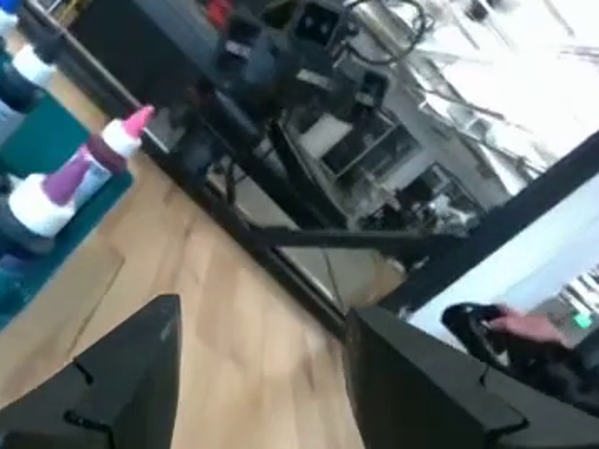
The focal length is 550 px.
> quick check: the surface at x=437, y=285 or the surface at x=64, y=376 closer to cam? Return JSON.
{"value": "surface at x=64, y=376"}
> quick check: the surface at x=484, y=242 or the surface at x=249, y=396 closer to cam? Return JSON.
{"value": "surface at x=249, y=396"}
> quick check: the surface at x=541, y=44 or the surface at x=333, y=320 closer to cam? Return JSON.
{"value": "surface at x=333, y=320"}
> Work out how far the surface at x=257, y=384 is from the camera's viewpoint. [cm] Return JSON.
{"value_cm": 49.2}
> Tell me the distance between the surface at x=484, y=242 and the surface at x=541, y=44. [cm] Return JSON.
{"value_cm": 339.6}
